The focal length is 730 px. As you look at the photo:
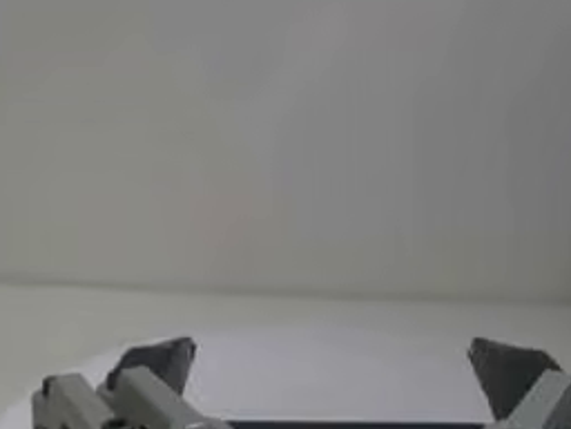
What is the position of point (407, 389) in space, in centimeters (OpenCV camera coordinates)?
(7.2, 10.3, 43.7)

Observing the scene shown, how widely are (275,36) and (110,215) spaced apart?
0.202 meters

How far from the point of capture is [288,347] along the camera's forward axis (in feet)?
1.493

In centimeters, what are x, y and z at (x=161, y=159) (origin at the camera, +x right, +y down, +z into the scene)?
(-10.2, -4.6, 60.6)

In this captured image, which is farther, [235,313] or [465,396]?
[235,313]

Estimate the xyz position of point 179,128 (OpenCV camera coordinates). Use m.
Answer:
(-0.087, -0.071, 0.600)

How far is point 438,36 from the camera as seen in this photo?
590 mm

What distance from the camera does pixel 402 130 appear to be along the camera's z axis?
0.608 m

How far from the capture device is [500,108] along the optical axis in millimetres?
607

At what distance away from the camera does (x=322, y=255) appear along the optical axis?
631 millimetres

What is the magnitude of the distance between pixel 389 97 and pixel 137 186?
0.222 meters

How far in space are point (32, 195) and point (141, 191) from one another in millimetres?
90

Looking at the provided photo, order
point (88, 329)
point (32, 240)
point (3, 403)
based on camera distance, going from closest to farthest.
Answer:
1. point (3, 403)
2. point (88, 329)
3. point (32, 240)

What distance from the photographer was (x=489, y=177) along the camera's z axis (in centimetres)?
62.1

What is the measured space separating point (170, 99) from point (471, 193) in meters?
0.266

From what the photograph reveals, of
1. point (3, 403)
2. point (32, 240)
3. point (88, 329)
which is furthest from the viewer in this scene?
point (32, 240)

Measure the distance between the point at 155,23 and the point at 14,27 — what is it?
112mm

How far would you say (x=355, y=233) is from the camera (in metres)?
0.628

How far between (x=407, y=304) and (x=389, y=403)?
8.24 inches

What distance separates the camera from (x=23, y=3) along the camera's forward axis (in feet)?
1.893

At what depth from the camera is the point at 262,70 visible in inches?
23.30

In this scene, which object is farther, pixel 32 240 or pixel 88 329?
pixel 32 240
